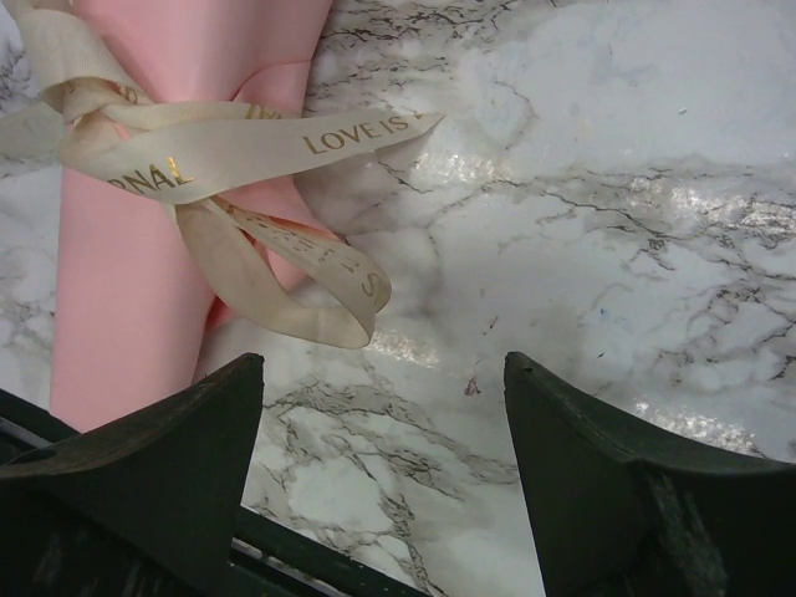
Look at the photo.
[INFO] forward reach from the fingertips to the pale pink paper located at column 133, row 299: 53mm
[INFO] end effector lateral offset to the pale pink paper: Left: 107mm
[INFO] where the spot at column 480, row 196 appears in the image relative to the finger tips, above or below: Above
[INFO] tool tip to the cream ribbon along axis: 59mm
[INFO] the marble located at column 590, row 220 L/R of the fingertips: Right
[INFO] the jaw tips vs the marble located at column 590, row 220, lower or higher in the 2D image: Lower
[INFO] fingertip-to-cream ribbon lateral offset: Left: 63mm
